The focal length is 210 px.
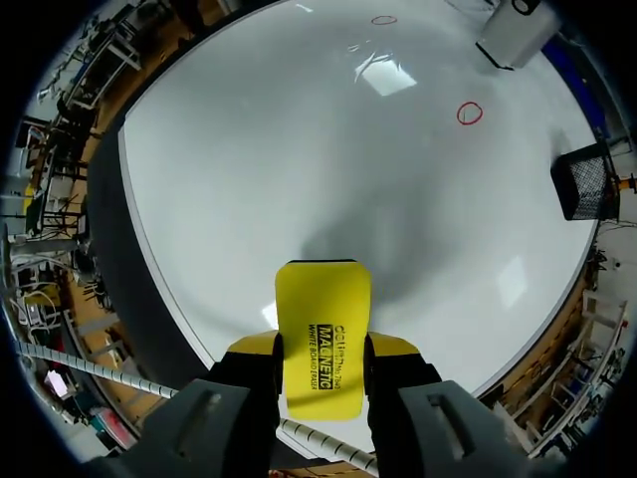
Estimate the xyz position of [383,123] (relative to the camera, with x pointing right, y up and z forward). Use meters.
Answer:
(0.048, 0.096, 0.144)

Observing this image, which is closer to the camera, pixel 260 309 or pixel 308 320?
pixel 308 320

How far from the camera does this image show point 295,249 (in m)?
0.154

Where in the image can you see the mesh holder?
[583,179]

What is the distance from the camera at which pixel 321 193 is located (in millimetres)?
151

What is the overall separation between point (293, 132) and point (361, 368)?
16.9 cm

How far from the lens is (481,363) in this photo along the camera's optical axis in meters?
0.143

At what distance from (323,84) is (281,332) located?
7.59 inches

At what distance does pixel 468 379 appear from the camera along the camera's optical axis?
0.145m

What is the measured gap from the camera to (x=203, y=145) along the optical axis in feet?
0.518

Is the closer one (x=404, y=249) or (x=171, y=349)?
(x=404, y=249)

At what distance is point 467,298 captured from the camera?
14.4cm

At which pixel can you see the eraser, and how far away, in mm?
(322, 339), 93 mm

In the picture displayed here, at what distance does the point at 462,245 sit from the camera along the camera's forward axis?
143 mm

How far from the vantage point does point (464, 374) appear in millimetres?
145

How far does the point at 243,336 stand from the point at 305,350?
9.5 cm

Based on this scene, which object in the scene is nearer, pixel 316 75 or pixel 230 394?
pixel 230 394

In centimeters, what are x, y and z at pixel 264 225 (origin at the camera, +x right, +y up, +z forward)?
(-4.5, 1.4, 15.5)

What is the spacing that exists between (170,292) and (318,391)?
0.170 meters
